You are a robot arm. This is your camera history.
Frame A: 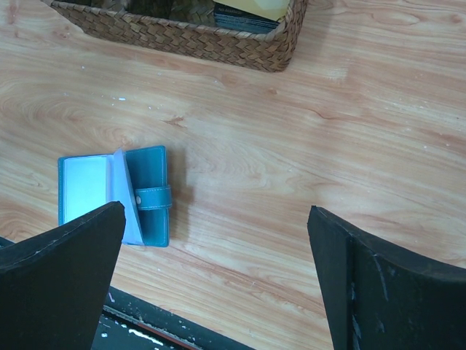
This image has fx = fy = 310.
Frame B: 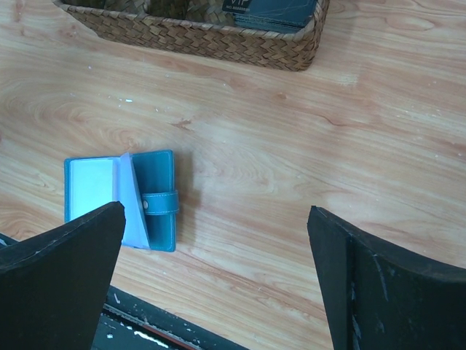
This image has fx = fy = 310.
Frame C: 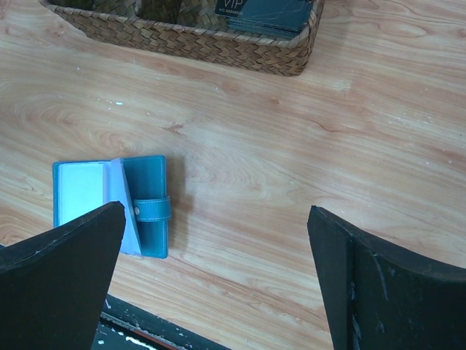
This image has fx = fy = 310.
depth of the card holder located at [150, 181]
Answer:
approx. 0.315 m
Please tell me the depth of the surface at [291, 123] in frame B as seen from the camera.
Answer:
approx. 0.323 m
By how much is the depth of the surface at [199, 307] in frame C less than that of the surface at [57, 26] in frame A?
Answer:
0.056 m
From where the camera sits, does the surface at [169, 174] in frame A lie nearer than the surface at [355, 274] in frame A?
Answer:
no
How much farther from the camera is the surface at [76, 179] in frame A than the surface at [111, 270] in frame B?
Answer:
0.227 m
